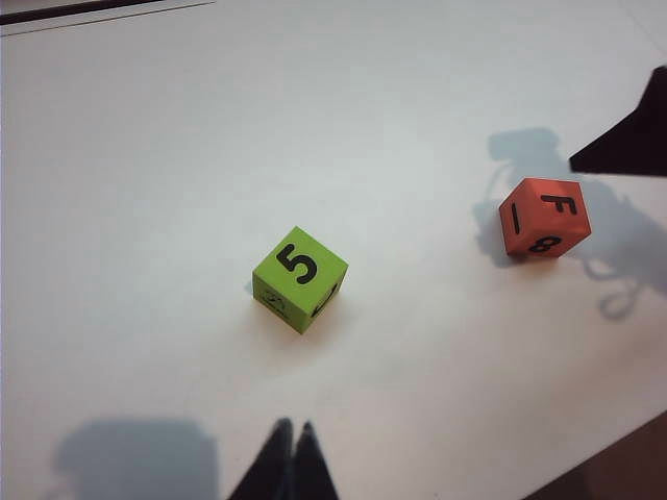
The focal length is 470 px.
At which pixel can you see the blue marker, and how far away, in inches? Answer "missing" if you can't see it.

missing

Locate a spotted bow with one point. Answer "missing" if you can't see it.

missing

